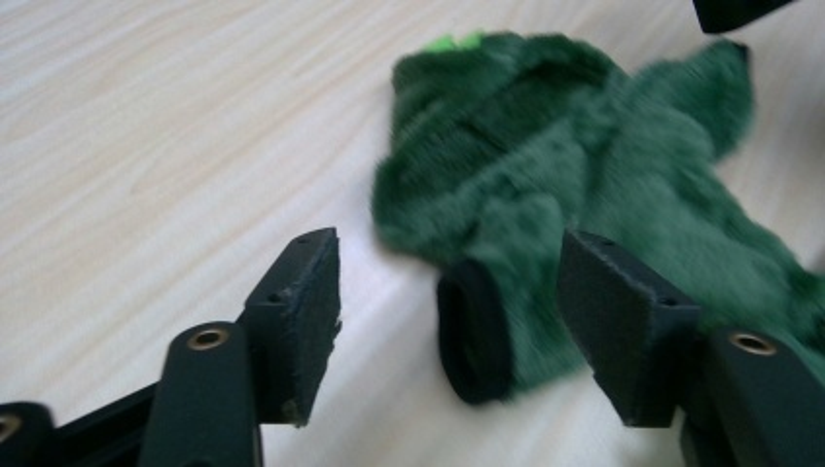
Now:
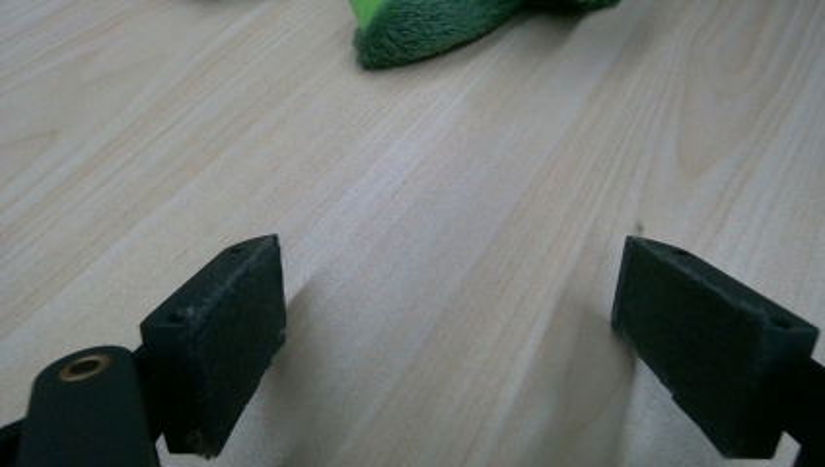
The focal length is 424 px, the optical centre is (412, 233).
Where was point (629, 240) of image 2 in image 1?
on the gripper
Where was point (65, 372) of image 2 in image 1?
on the gripper
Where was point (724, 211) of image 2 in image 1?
out of view
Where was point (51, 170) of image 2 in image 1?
out of view
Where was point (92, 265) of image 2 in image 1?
out of view
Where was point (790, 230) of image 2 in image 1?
out of view
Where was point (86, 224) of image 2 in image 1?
out of view
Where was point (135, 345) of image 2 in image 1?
on the gripper
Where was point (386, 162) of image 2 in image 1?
out of view
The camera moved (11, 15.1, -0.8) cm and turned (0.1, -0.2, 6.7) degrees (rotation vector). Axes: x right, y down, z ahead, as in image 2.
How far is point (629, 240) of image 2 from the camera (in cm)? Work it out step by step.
In image 1: it moves with the camera, so can't triangulate
Estimated depth ~ 8.4 cm
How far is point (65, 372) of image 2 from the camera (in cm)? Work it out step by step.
In image 1: it moves with the camera, so can't triangulate
Estimated depth ~ 5.3 cm
